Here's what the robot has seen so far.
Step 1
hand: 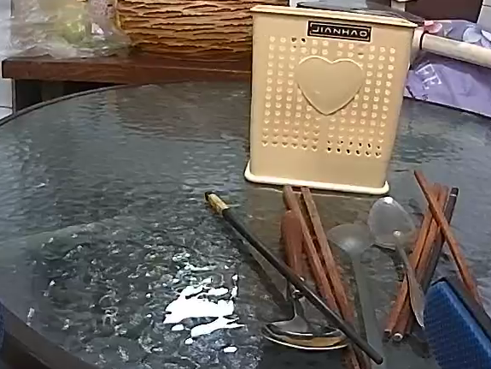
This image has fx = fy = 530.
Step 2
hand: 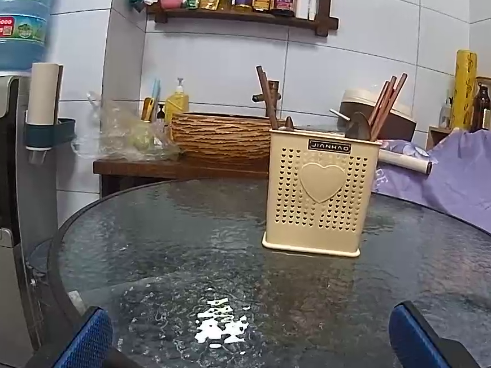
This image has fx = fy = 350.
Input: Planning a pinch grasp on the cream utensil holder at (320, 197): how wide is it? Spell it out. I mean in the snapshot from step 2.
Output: thirteen centimetres
